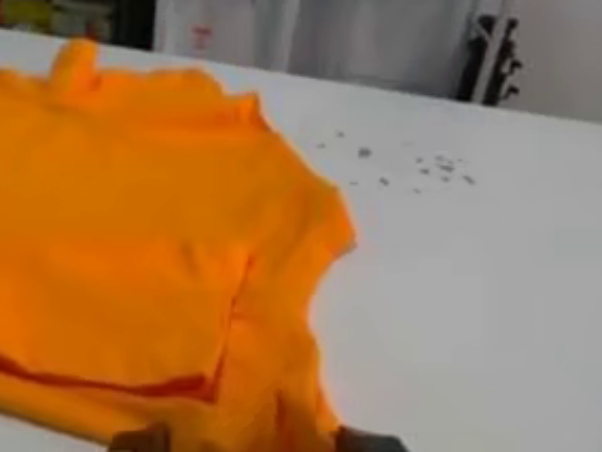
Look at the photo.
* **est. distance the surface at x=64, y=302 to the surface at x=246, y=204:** 13.4 cm
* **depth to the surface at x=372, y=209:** 41.9 cm
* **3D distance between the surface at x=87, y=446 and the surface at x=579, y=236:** 32.5 cm
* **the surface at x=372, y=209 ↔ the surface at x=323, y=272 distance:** 8.7 cm
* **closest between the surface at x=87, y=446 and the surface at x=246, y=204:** the surface at x=87, y=446
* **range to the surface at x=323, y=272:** 34.4 cm
